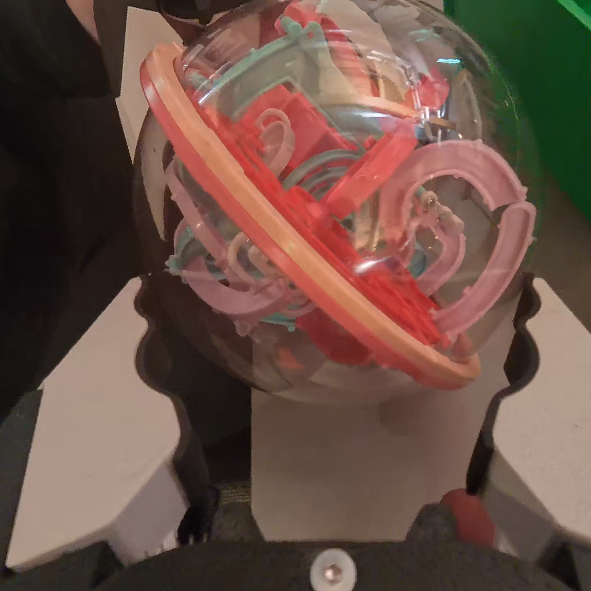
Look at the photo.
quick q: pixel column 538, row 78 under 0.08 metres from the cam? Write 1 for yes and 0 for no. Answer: 0
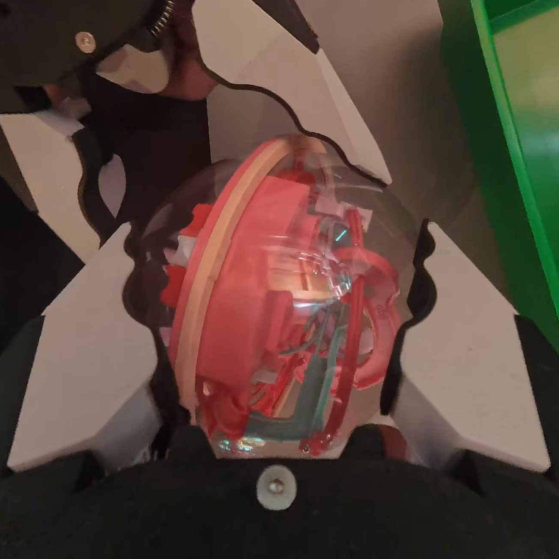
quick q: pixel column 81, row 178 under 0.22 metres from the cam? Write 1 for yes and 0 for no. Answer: 1
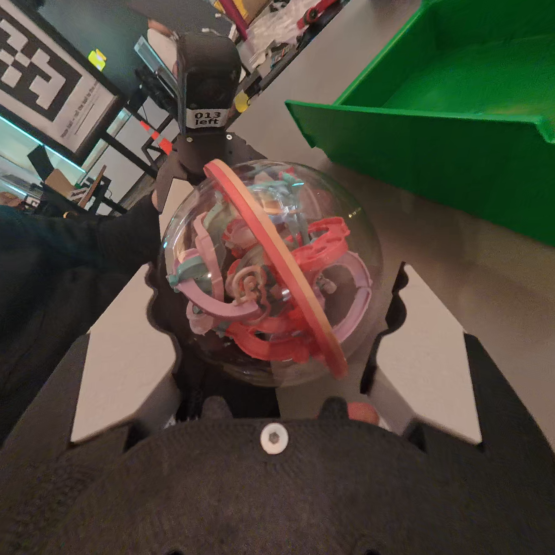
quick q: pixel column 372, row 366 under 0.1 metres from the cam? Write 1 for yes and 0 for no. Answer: 1
